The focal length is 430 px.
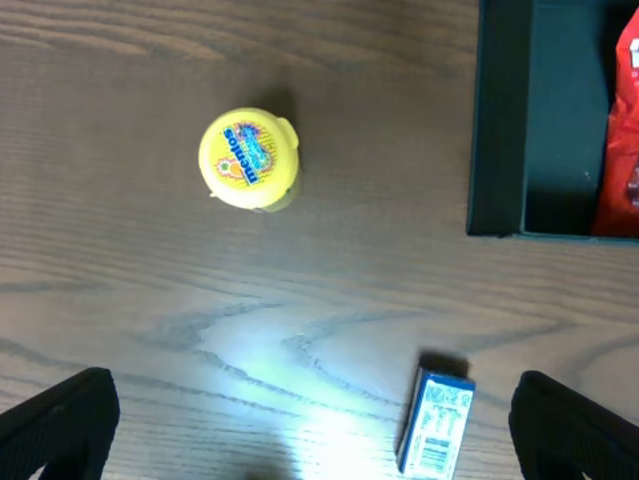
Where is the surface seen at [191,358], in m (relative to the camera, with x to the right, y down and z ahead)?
(-0.100, 0.091, 0.332)

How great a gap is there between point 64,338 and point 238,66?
0.251m

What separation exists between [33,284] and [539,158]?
0.401 m

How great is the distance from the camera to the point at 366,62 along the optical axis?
0.331m

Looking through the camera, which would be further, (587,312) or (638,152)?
(587,312)

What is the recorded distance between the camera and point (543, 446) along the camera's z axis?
82 millimetres

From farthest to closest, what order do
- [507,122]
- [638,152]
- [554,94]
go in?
[554,94] → [638,152] → [507,122]

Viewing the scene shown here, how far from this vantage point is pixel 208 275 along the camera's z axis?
331 millimetres

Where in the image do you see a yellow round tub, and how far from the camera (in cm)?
(248, 158), 23.8 cm

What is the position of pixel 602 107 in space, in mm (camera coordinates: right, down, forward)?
(213, -100, 328)

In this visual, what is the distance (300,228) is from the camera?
1.087 ft

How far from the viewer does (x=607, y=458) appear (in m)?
0.064

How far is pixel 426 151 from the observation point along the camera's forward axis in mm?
331

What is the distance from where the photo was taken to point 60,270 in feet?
1.085

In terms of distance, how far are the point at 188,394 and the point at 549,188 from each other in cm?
31.6

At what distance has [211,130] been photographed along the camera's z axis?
0.240 metres

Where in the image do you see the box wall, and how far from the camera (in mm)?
(501, 134), 284 mm

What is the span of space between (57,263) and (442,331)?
303 millimetres

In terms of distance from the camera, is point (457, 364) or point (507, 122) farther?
point (457, 364)
